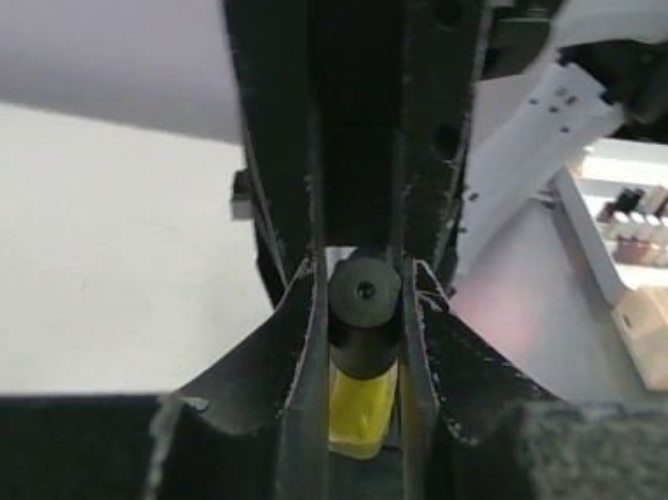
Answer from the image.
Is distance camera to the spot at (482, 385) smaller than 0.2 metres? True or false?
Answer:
true
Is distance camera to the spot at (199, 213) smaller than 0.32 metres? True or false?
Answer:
false
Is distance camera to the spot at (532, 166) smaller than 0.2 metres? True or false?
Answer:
false
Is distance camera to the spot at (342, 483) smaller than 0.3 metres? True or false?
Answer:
false
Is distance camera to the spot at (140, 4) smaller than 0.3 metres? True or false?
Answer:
false
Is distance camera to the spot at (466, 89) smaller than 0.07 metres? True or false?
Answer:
false
